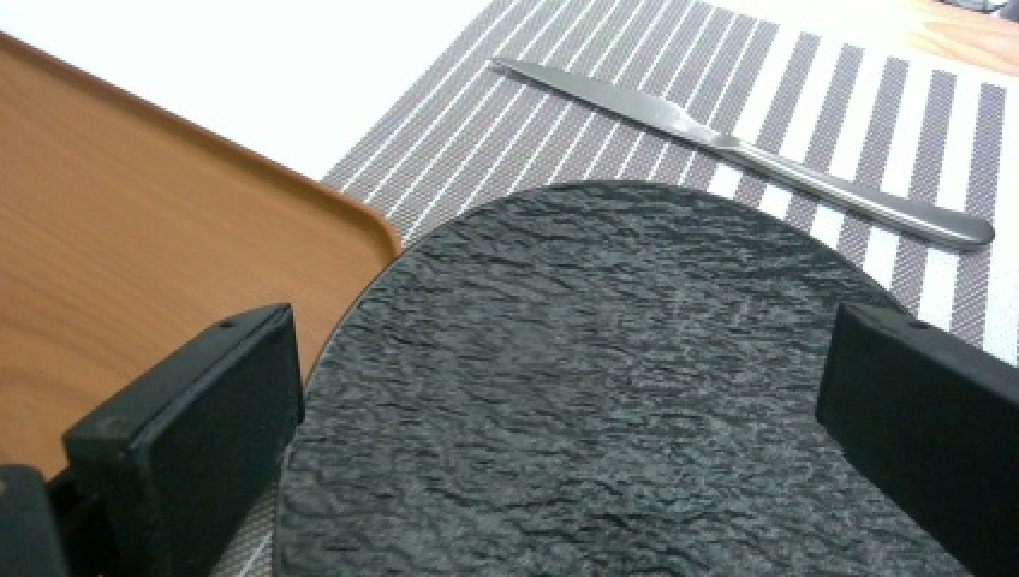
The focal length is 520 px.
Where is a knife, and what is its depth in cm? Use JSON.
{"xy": [743, 150], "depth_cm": 23.3}
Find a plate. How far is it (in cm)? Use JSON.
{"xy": [599, 385], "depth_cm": 17.0}
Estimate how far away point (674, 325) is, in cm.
18.0
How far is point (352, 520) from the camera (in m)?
0.144
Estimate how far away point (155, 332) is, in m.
0.189
